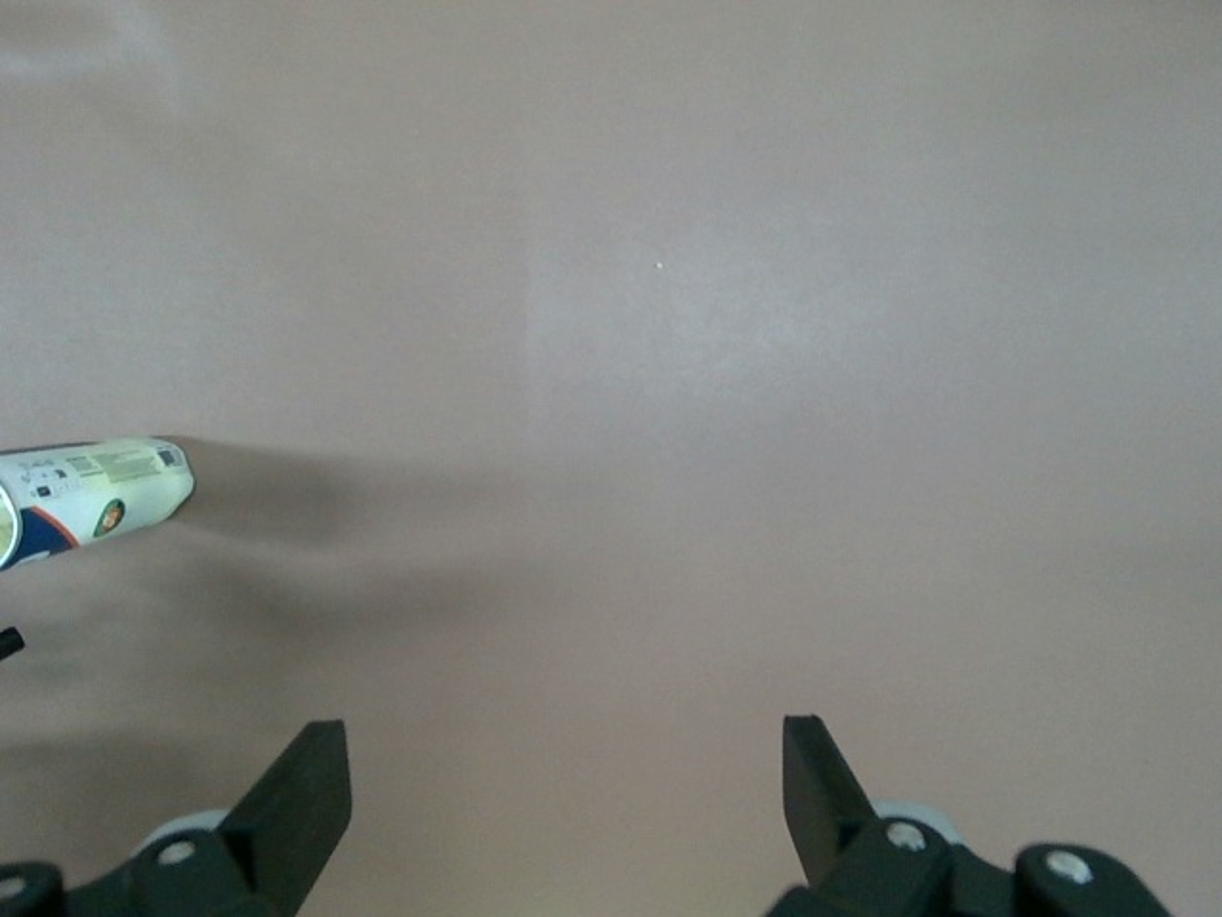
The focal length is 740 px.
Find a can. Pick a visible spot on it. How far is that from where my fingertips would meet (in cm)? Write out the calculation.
Where the fingertips would meet: pixel (566, 730), depth ≈ 16.4 cm
Can: pixel (73, 495), depth ≈ 46.8 cm
Ahead = object depth − fingertip depth = 46.8 − 16.4 = 30.4 cm
Right of the fingertips ≈ -33.6 cm
Down from the fingertips ≈ -3.8 cm
Distance = √(ahead² + right² + down²) = √(30.4² + (-33.6)² + (-3.8)²) = 45.5 cm
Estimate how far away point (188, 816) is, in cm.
65.1
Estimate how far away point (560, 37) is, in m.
0.599
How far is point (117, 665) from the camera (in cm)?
63.5
